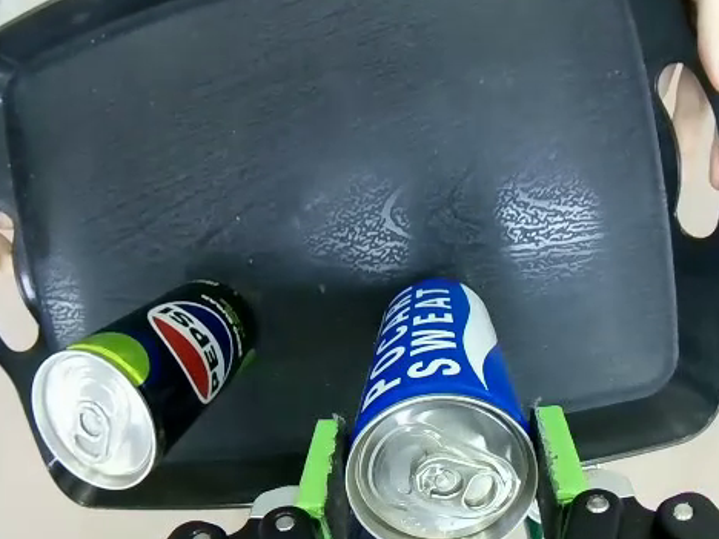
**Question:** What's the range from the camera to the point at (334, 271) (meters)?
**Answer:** 0.289 meters.

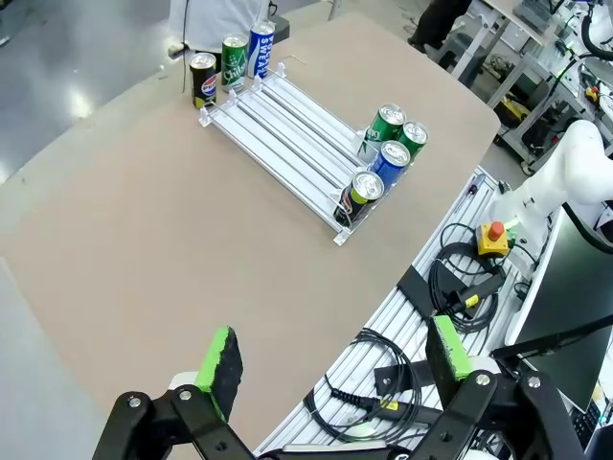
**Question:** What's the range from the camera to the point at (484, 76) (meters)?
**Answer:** 2.525 meters.

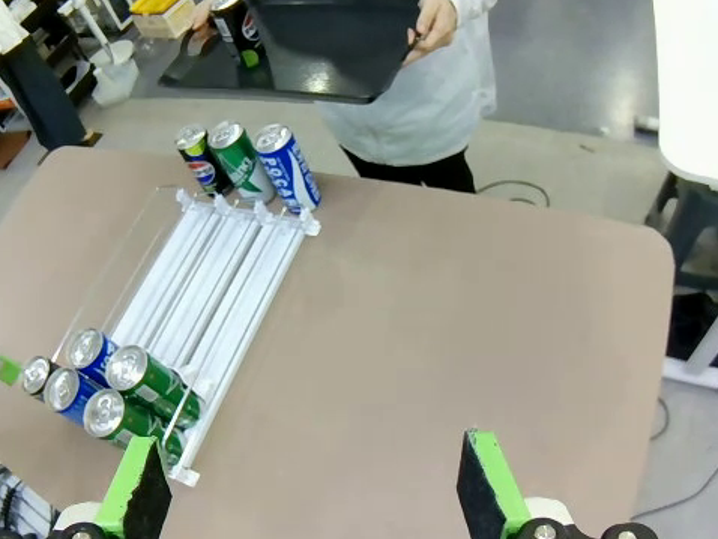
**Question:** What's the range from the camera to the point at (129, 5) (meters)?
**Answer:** 3.331 meters.

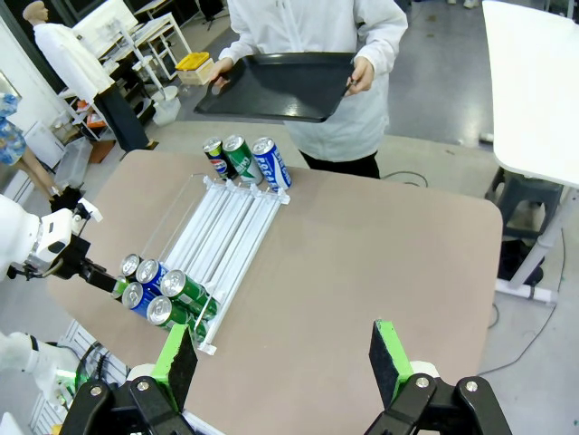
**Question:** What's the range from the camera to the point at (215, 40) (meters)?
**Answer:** 3.838 meters.

